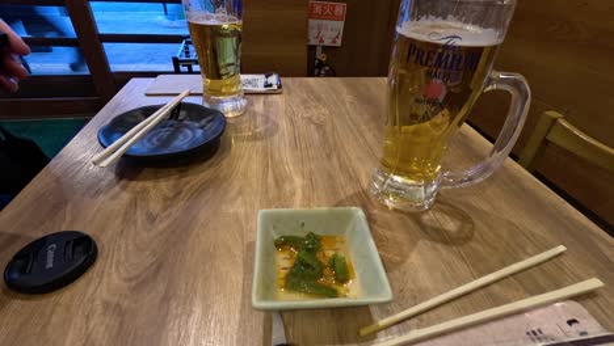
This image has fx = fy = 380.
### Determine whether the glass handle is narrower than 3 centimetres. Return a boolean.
False

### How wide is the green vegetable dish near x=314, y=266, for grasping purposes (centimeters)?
5.5

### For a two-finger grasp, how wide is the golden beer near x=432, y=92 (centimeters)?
6.5

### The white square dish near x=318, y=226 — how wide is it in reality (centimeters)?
8.7

